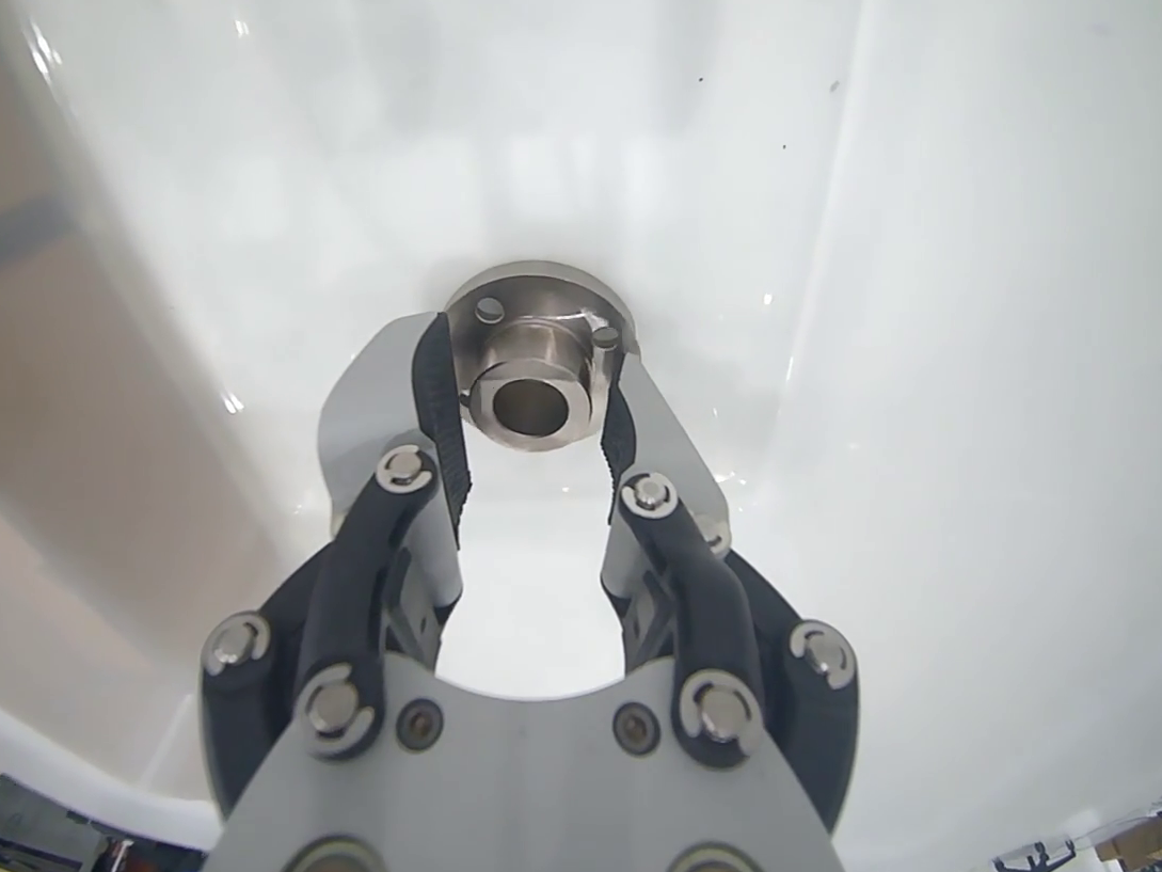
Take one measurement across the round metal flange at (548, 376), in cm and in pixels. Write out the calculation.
Real size ≈ 5.0 cm
Edges: (530, 261), (560, 446)
Apparent size = √((560 - 530)² + (446 - 261)²) = 187 px
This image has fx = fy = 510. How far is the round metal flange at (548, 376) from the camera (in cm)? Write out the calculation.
Depth = focal length × real size / apparent size = 510 × 5.0 / 187 = 13.6 cm
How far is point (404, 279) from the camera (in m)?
0.145
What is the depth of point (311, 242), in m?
0.139
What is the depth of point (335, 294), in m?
0.149
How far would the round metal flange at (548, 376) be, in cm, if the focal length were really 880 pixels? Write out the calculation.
Depth = focal length × real size / apparent size = 880 × 5.0 / 187 = 23.5 cm
